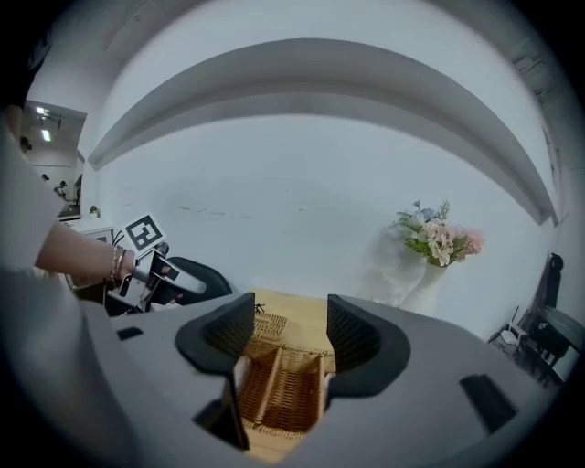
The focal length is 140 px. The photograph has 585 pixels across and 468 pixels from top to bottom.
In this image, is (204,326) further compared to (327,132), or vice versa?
(327,132)

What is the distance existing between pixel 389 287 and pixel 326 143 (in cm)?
48.6

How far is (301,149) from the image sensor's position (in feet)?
1.203

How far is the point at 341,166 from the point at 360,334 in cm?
39.3

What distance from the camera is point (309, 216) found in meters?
0.391

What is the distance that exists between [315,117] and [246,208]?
0.354 metres

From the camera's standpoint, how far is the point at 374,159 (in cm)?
33.7

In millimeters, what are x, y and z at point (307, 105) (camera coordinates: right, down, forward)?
(45, -387, 341)

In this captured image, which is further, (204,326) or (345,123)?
(345,123)

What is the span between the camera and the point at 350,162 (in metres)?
0.350

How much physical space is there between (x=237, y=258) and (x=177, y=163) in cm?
47.3

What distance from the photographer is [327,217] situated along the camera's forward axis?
38.3 centimetres

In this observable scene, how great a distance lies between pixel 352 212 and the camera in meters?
0.370

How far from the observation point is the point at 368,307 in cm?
6.8

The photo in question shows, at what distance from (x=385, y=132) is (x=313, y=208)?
0.329m

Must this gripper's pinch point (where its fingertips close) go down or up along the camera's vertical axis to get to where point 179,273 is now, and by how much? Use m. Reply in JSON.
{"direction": "down", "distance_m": 0.025}

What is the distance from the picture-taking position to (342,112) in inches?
12.95

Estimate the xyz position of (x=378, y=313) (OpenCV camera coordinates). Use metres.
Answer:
(0.045, 0.044, 0.060)

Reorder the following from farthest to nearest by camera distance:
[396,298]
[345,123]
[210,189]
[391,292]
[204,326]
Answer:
[210,189] > [391,292] > [345,123] > [396,298] > [204,326]

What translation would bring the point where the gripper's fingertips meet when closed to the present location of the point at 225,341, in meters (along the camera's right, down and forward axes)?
(-0.029, 0.007, -0.049)

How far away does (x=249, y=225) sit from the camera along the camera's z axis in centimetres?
42.4

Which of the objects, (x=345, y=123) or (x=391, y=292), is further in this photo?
(x=391, y=292)

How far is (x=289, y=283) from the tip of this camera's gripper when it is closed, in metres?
0.344

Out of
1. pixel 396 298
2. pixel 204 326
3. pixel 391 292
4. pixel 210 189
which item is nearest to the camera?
pixel 204 326

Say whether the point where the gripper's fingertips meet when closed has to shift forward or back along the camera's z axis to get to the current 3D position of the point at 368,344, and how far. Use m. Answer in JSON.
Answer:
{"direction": "back", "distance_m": 0.058}

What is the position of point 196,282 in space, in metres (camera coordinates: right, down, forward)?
(-0.179, 0.097, 0.215)

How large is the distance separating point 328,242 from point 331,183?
17.0cm
